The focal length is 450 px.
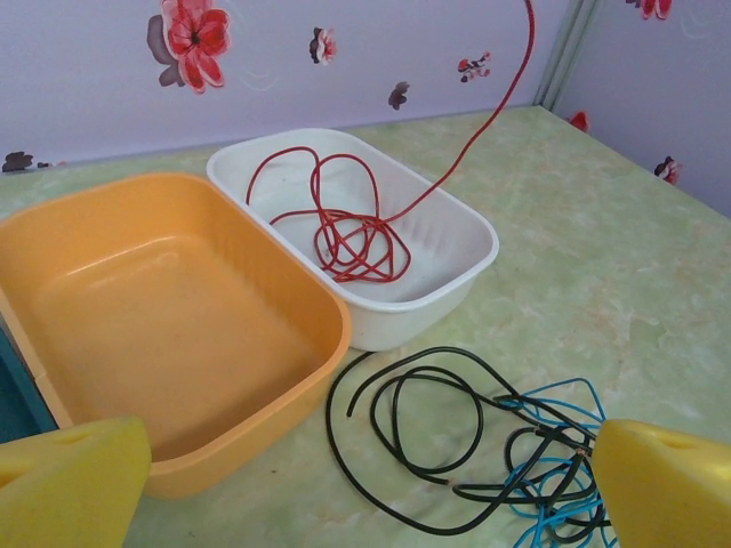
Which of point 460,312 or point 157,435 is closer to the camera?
point 157,435

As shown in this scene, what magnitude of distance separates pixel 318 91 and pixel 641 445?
60.0cm

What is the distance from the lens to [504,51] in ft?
2.33

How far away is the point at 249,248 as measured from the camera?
35.2 cm

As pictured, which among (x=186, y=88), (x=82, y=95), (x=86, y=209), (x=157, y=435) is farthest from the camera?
(x=186, y=88)

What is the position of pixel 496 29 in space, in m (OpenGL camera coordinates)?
(0.198, 0.370, -0.673)

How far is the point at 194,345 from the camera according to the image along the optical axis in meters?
0.33

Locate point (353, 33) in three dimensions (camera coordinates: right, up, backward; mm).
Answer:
(-16, 308, -572)

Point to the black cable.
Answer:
[423, 400]

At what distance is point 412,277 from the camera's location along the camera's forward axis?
0.41 meters

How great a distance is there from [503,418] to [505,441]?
17 millimetres

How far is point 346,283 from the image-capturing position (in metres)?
0.39

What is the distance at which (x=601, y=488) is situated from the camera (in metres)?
0.09

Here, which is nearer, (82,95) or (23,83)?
(23,83)

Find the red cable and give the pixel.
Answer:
[354, 246]

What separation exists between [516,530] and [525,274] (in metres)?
0.24

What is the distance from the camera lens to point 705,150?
62.6 centimetres

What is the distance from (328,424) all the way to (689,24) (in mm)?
712

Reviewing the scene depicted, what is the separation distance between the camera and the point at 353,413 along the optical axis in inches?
12.03
